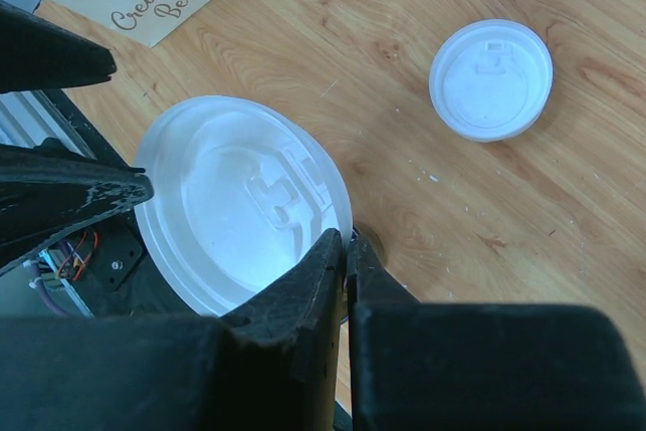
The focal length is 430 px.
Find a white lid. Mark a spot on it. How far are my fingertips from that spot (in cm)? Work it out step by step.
Where the fingertips would meet: at (346, 239), depth ≈ 14.9 cm
White lid: at (490, 71), depth ≈ 34.0 cm
Forward = object depth − fingertip depth = 34.0 − 14.9 = 19.1 cm
Right of the fingertips ≈ 10.7 cm
Down from the fingertips ≈ -10.9 cm
Straight-line distance = √(forward² + right² + down²) = √(19.1² + 10.7² + (-10.9)²) = 24.5 cm
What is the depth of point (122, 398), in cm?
3.0
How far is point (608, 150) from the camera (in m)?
0.338
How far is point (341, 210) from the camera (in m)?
0.140
